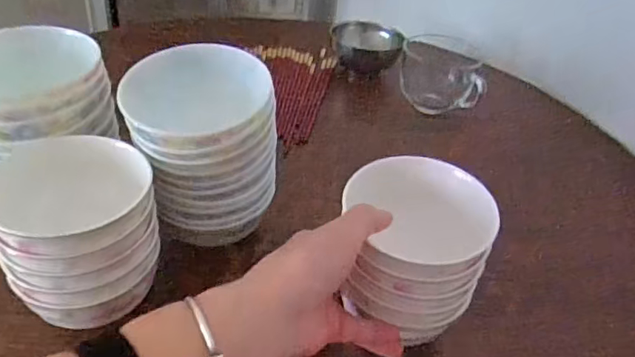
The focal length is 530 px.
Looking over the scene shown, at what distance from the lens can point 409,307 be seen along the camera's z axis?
0.369 metres

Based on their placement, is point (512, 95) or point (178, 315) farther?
point (512, 95)

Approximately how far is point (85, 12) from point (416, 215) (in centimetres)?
134.0

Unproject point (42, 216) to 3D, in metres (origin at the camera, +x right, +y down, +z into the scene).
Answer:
(-0.186, 0.026, 0.359)

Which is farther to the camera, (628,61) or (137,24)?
(137,24)

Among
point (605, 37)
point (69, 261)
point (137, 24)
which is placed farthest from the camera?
point (137, 24)

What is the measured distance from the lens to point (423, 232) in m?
0.353

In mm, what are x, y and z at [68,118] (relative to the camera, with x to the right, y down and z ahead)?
(-184, -45, 392)

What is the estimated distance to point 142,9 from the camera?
1.589 meters

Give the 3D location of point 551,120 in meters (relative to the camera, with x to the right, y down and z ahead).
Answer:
(0.341, -0.085, 0.771)

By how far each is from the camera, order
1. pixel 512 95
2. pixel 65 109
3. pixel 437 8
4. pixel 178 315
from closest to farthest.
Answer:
pixel 178 315 < pixel 65 109 < pixel 512 95 < pixel 437 8

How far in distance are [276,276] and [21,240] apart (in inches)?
6.58

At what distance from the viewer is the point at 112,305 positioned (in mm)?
374

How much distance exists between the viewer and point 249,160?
1.350ft

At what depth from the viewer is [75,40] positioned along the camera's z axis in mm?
423

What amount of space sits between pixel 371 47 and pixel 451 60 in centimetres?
12.4

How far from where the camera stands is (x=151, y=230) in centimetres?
38.5

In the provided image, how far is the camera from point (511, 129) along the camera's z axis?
758mm

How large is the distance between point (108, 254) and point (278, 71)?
48.0 cm

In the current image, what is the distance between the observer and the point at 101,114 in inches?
16.78

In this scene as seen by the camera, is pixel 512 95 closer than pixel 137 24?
Yes

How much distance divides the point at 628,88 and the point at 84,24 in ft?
4.221

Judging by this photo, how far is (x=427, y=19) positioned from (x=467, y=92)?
686 mm
